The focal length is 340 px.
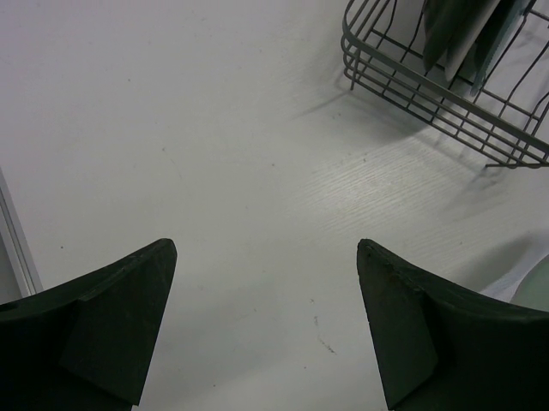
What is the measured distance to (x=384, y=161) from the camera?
1.202 ft

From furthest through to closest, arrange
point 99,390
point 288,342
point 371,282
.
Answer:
point 288,342
point 371,282
point 99,390

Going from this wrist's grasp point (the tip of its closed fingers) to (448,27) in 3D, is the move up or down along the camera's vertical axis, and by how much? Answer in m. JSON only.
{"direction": "up", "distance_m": 0.153}

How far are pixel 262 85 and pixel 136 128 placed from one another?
0.487ft

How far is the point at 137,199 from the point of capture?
367mm

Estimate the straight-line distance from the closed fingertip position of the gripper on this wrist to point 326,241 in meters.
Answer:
0.22

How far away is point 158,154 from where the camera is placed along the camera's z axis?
1.216 ft

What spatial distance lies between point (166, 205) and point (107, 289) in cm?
28.5

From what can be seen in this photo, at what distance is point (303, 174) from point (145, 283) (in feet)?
0.88

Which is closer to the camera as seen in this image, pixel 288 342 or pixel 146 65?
pixel 288 342

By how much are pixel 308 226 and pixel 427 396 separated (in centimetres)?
28.0

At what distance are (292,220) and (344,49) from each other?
183mm

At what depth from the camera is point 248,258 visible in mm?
359

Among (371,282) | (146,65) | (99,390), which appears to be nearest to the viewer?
(99,390)

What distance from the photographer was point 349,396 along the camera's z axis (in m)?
0.34

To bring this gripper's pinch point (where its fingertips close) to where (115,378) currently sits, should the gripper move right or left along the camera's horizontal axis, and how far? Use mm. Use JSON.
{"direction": "left", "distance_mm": 41}

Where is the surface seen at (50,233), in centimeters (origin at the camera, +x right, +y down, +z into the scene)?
(-24.9, 2.6, 36.4)

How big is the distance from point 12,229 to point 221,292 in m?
0.24

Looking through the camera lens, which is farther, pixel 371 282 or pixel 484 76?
pixel 484 76

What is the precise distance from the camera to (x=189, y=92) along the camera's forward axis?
0.38 meters

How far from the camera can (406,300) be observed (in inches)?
3.70

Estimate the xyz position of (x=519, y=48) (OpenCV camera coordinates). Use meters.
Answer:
(0.275, -0.184, 0.376)

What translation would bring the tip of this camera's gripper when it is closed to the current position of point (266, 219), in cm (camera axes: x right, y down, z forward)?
(-0.5, -0.6, 21.3)

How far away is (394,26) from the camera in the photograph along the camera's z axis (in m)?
0.38

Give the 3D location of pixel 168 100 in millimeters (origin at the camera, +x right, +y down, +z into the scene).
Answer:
(-122, -124, 376)

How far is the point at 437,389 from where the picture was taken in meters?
0.08
